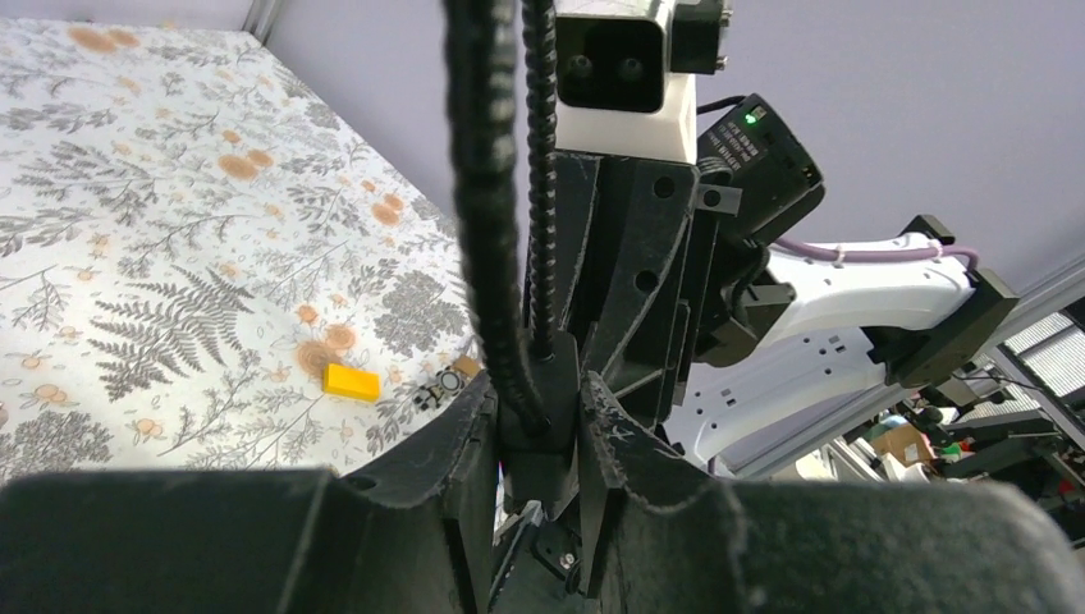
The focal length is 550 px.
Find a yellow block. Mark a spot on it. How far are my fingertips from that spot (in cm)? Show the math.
Where the fingertips would meet: pixel (537, 382), depth ~ 14.9 cm
Yellow block: pixel (348, 383), depth ~ 50.6 cm
Forward = object depth - fingertip depth = 50.6 - 14.9 = 35.7 cm
Right of the fingertips ~ -17.9 cm
Down from the fingertips ~ 4.6 cm
Total distance = sqrt(forward**2 + right**2 + down**2) = sqrt(35.7**2 + (-17.9)**2 + 4.6**2) = 40.2 cm
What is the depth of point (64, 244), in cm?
43.1
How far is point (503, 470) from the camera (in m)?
0.132
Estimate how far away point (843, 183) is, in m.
0.687
